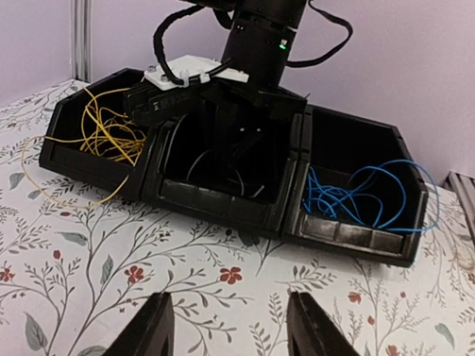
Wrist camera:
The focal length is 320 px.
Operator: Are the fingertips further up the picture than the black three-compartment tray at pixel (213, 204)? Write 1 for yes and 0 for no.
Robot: 0.
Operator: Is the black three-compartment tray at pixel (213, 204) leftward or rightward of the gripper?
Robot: Left for the black three-compartment tray at pixel (213, 204).
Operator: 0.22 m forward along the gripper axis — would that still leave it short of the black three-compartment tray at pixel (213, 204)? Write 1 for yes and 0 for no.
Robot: 0
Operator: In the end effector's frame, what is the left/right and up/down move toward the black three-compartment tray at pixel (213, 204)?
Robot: Go 0.014 m left and 0.071 m down.
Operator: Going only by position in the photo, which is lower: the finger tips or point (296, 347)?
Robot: Point (296, 347) is lower in the photo.
